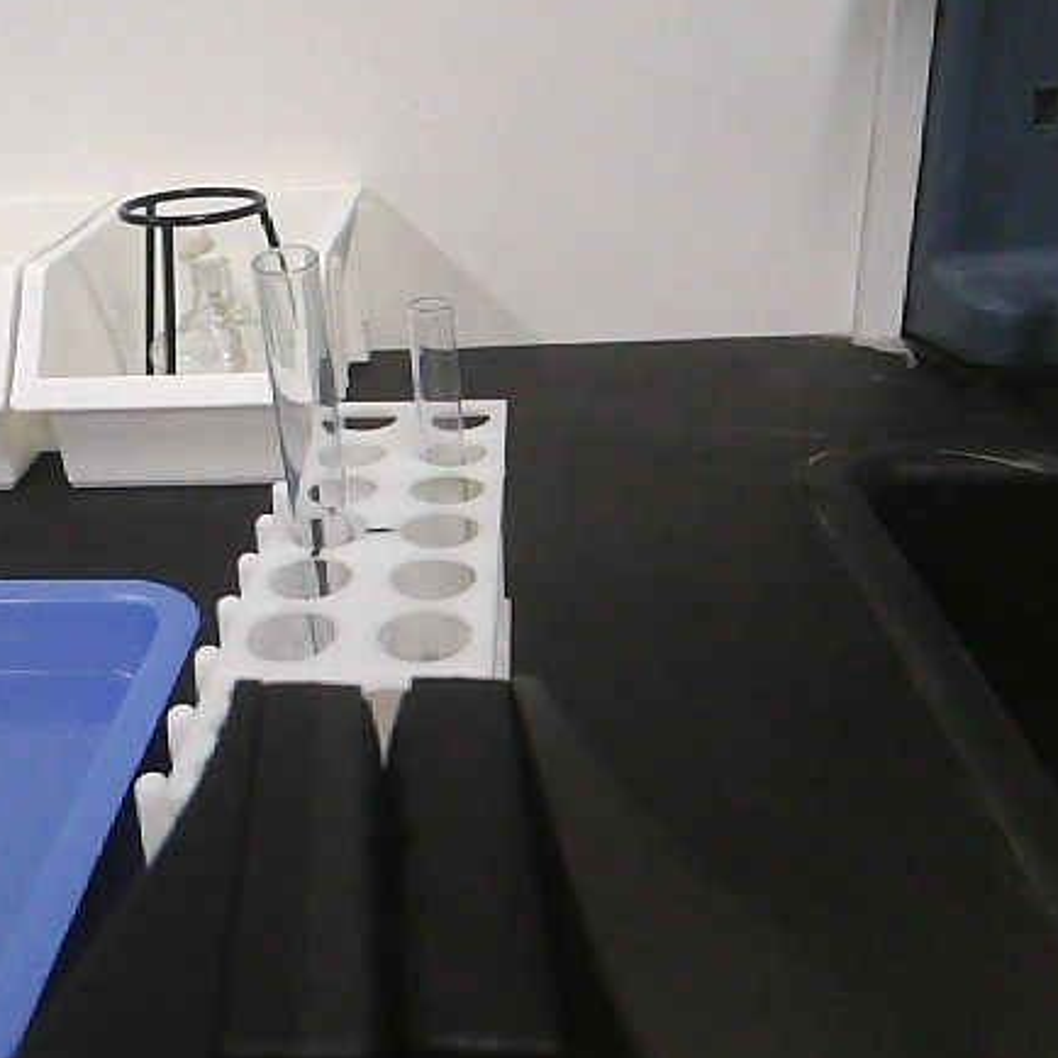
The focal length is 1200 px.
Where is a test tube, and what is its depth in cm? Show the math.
Pixel: (432, 320)
Edge pixels: (428, 299), (445, 464)
Size in the image = sqrt((445 - 428)^2 + (464 - 299)^2) = 166 px
True size ≈ 5.5 cm
Distance = focal length * true size / size in the image = 1200 * 5.5 / 166 = 39.8 cm
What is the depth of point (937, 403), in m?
0.663
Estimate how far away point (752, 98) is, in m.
0.728
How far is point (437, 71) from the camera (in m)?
0.737
